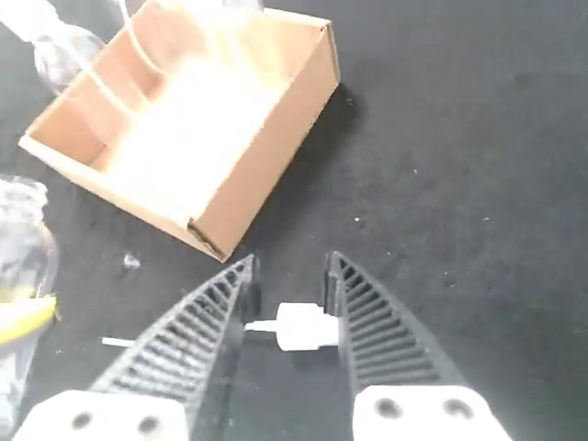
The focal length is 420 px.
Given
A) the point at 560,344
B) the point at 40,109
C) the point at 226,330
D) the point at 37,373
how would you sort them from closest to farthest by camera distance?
the point at 226,330 → the point at 560,344 → the point at 37,373 → the point at 40,109

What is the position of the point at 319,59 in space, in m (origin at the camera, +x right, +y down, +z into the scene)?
(0.020, -0.099, 0.259)

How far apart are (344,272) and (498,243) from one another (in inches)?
4.98

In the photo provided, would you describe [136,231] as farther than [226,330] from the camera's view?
Yes

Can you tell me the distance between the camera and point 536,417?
0.173m

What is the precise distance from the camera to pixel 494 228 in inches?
8.36

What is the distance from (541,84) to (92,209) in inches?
11.89

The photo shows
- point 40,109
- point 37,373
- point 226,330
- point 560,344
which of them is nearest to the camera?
point 226,330

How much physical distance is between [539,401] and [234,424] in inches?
5.49

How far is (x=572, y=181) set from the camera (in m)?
0.212

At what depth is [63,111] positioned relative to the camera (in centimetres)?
30.1

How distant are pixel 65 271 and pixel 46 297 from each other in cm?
11.8

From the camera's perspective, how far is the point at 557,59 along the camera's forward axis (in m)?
0.245

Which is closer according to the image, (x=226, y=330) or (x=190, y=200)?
(x=226, y=330)

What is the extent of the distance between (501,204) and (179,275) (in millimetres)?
186

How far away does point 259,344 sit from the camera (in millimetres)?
221

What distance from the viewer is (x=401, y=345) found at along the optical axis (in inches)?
3.73

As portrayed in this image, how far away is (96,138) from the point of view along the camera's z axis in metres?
0.326

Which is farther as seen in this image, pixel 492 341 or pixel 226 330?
pixel 492 341

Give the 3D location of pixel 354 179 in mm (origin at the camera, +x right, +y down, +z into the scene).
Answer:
(40, -23, 248)

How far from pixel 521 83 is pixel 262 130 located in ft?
0.509

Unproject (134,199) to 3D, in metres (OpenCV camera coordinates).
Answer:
(-0.085, -0.010, 0.231)

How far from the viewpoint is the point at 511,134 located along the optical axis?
9.16 inches
